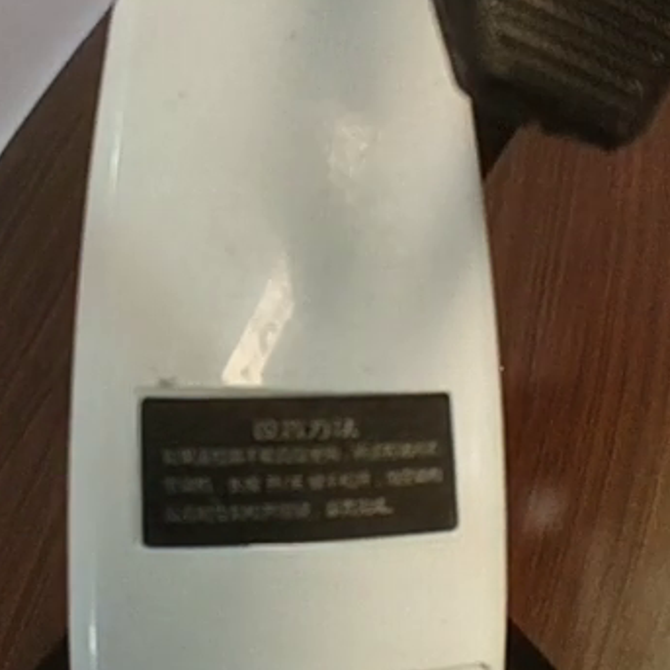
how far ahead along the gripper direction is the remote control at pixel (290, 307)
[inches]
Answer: 0.3 in.
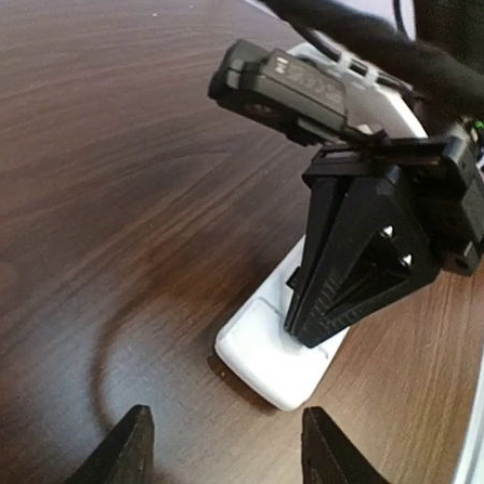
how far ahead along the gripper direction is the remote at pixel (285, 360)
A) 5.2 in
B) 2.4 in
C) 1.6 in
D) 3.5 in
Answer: B
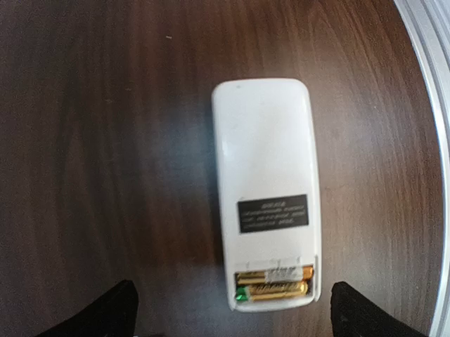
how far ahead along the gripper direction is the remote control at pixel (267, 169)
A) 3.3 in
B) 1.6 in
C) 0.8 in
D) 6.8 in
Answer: B
